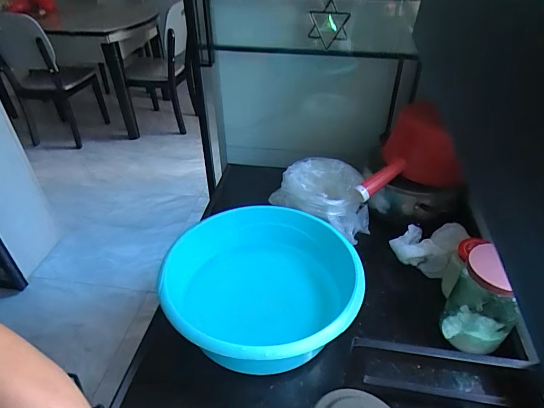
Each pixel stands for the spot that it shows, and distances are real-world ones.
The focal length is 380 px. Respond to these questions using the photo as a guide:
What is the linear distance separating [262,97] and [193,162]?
1.468 metres

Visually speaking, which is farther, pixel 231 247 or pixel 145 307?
pixel 145 307

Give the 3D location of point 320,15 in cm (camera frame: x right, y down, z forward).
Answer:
(11.2, -43.6, 90.5)

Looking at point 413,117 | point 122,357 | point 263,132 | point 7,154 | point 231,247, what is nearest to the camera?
point 231,247

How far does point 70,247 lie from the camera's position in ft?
6.333

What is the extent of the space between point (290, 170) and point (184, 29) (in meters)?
1.871

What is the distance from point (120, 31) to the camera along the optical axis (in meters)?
2.277

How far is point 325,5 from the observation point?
899 millimetres

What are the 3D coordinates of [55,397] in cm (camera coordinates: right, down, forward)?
(-18.5, 16.5, 32.1)

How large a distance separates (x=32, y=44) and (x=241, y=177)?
1.957 metres

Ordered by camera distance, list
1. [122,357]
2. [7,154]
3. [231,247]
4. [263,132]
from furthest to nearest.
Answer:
[7,154]
[122,357]
[263,132]
[231,247]

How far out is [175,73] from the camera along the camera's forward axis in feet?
9.049

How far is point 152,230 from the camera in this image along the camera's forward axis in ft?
6.631

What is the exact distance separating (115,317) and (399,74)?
1.415 m

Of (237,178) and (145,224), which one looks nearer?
(237,178)

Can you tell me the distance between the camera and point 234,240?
2.419 ft

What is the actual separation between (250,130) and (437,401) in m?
0.912

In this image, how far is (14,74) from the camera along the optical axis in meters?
2.373

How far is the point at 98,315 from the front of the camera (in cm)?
160.9

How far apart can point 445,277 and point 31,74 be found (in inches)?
103.03

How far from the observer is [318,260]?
701 millimetres

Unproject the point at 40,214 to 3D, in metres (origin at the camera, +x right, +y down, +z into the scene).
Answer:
(-1.082, 0.050, 1.799)

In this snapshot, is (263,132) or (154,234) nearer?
(263,132)
